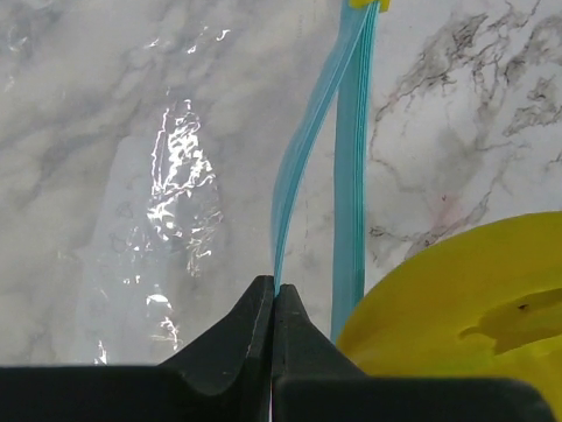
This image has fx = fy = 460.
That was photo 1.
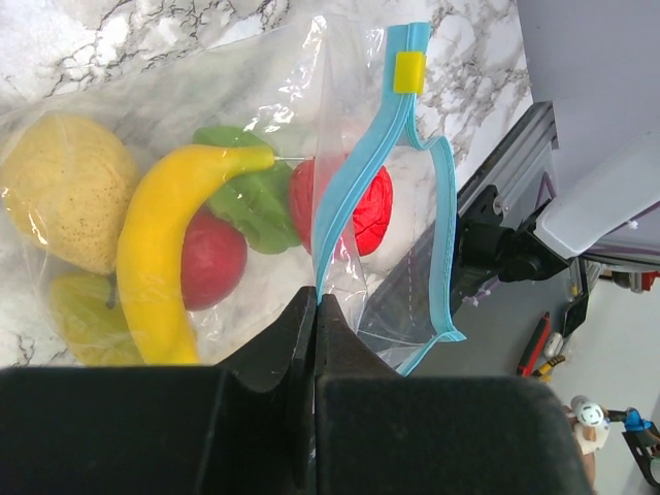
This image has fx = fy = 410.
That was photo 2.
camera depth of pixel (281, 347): 9.1 cm
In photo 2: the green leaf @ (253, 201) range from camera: 25.3 cm
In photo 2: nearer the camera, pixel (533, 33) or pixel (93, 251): pixel (93, 251)
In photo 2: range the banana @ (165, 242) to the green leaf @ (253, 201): 6.1 cm
